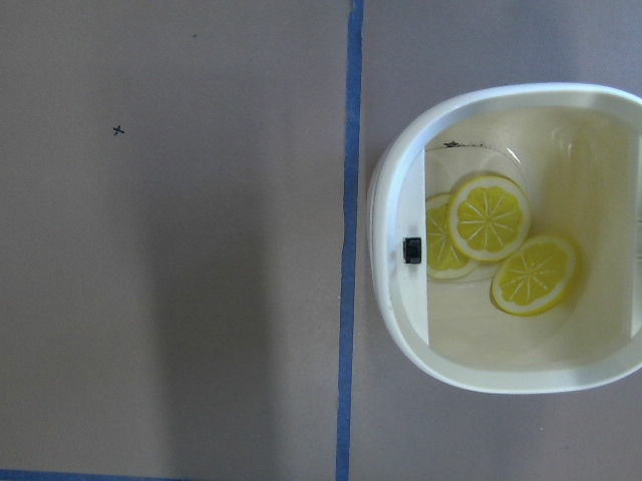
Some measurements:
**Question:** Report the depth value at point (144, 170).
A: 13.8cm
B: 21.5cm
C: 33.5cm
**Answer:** C

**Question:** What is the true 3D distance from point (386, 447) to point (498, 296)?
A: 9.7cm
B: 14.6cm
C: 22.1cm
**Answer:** B

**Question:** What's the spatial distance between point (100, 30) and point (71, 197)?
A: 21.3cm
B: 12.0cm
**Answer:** B

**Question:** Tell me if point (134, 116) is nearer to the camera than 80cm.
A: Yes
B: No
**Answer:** A

